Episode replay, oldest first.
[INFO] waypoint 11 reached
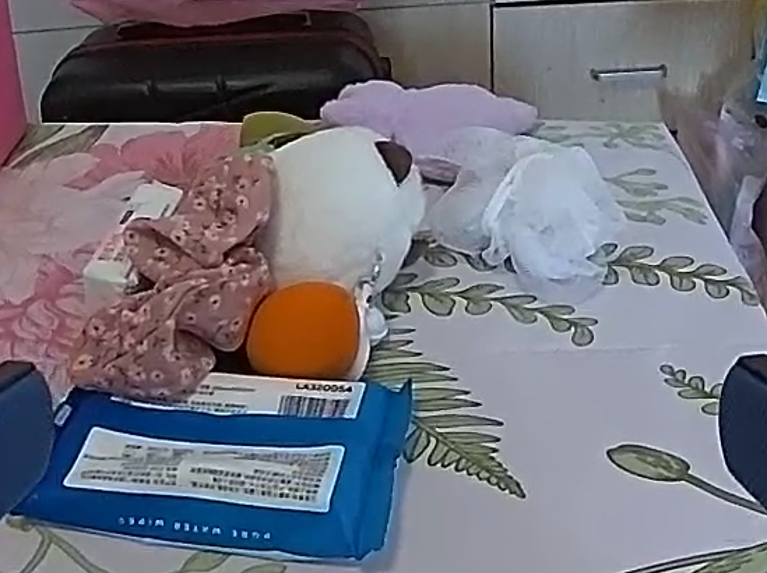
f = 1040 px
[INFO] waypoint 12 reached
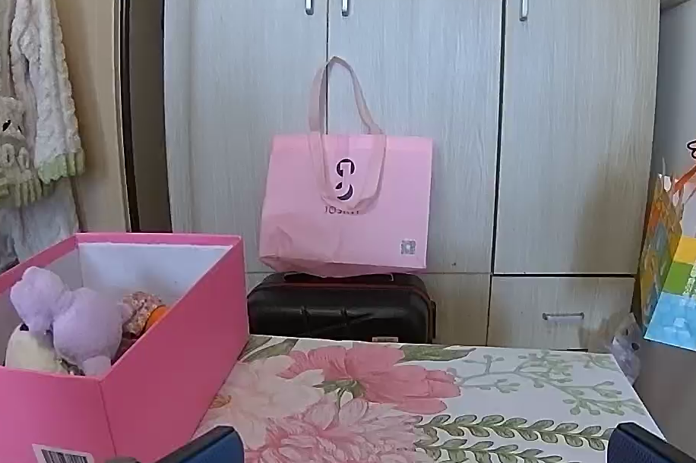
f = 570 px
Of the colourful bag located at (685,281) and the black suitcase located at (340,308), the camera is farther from the black suitcase.
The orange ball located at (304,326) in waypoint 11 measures 4.0 centimetres across.
